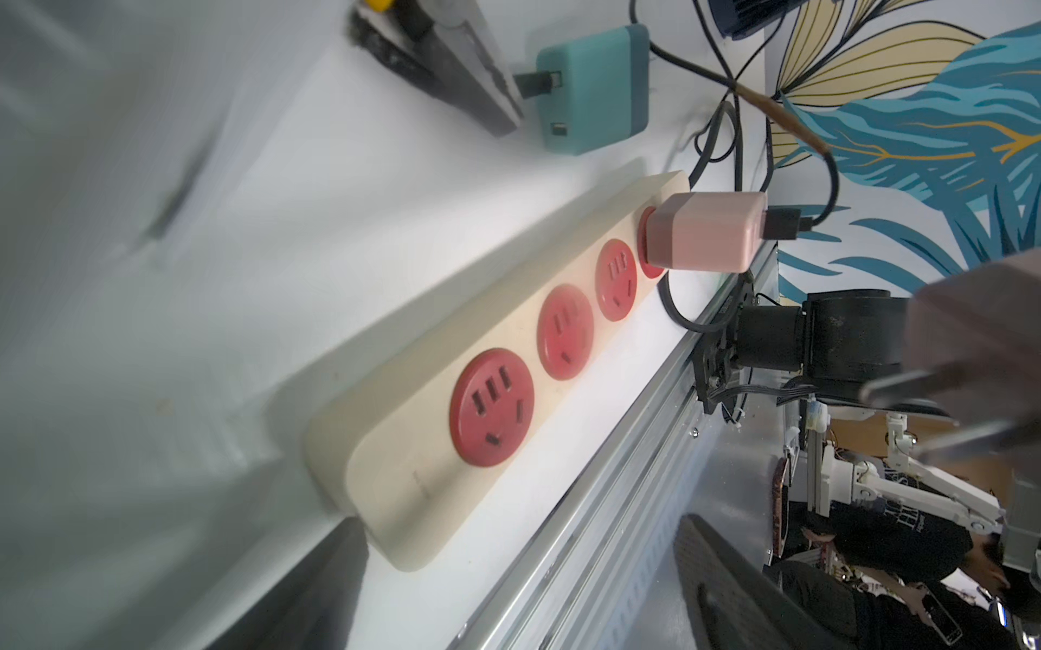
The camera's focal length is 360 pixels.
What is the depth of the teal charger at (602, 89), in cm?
16.4
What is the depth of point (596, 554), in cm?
23.3
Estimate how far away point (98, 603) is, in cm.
7.8
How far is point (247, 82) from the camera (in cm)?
9.1
